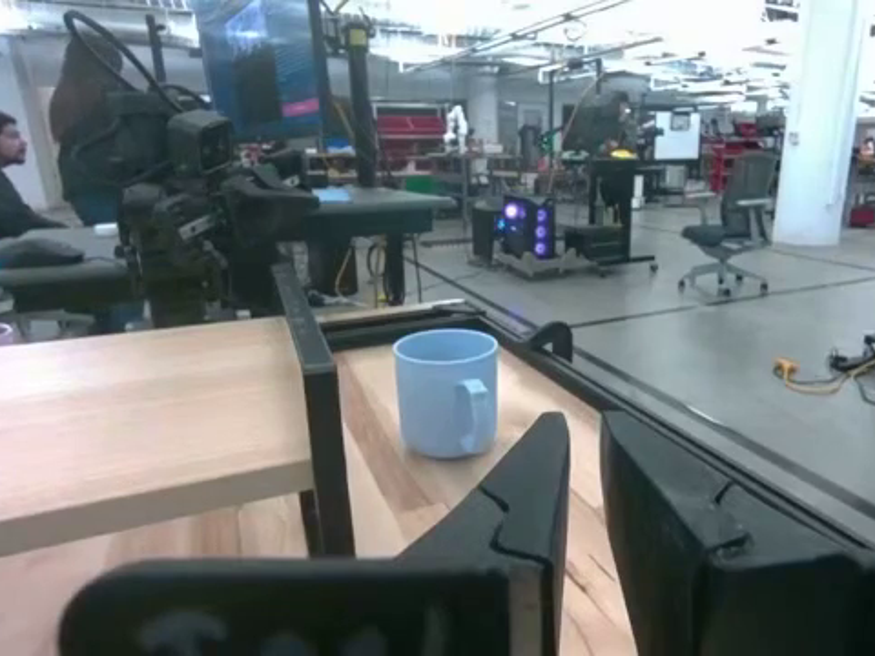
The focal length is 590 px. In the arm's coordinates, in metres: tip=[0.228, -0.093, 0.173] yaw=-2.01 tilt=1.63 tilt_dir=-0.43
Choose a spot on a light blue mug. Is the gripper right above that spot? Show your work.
Light blue mug: pixel (460, 385)
Going straight down, the gripper lands at: (561, 647)
Error right in the picture ≈ -0.054 m
Error up in the picture ≈ 0.318 m
Picture right, in the arm's axes = (cos(yaw), sin(yaw)) = (cos(-2.01), sin(-2.01)) = (-0.425, -0.905)
Picture up, in the arm's axes = (-sin(yaw), cos(yaw)) = (0.905, -0.425)
Move = error right × picture right + error up × picture up = -0.054 × (-0.425, -0.905) + 0.318 × (0.905, -0.425) = (0.311, -0.086) m
Target = tip + move = (0.228, -0.093) + (0.311, -0.086) = (0.539, -0.179) m
Length of the move = √(0.311² + (-0.086)²) = 0.323 m
Lined up (within 0.02 m)? 0.323 ≥ 0.02, so no
